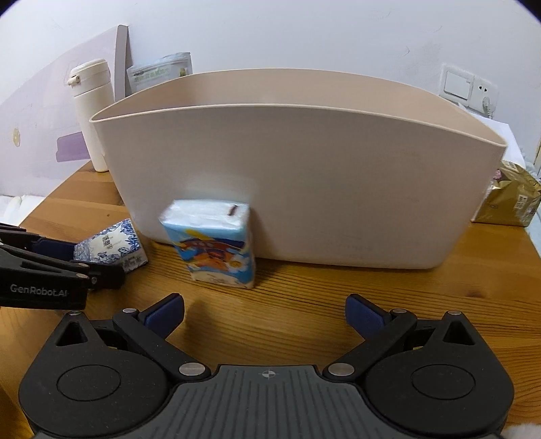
**Camera distance of the spot at pixel 100,262 (centimetres)? Answer in JSON.**
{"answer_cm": 16.5}

**Between the spot at pixel 301,98 and the bin near 304,186, what's the distance (centimetres)? Answer in JSON.**
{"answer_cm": 19.9}

